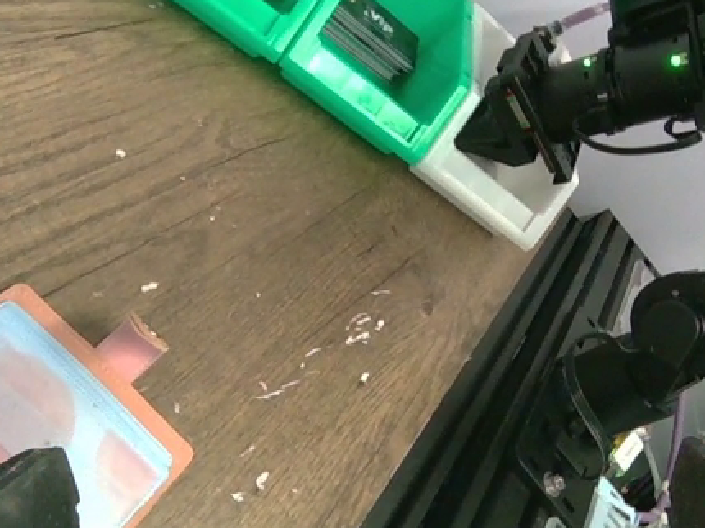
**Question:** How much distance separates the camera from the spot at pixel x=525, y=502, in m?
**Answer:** about 0.402 m

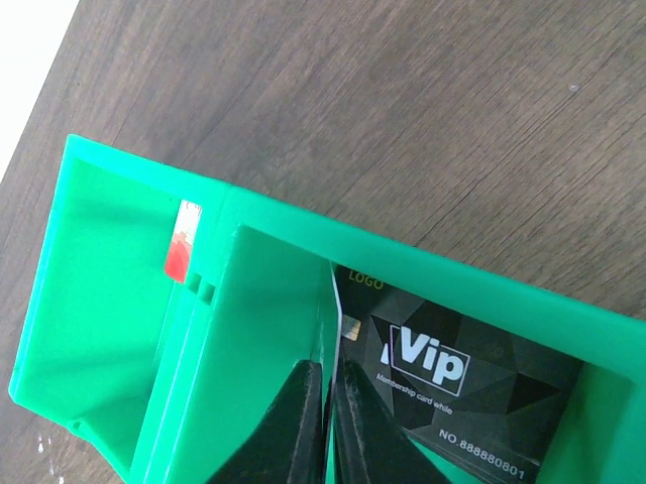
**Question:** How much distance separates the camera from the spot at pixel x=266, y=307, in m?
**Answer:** about 0.140 m

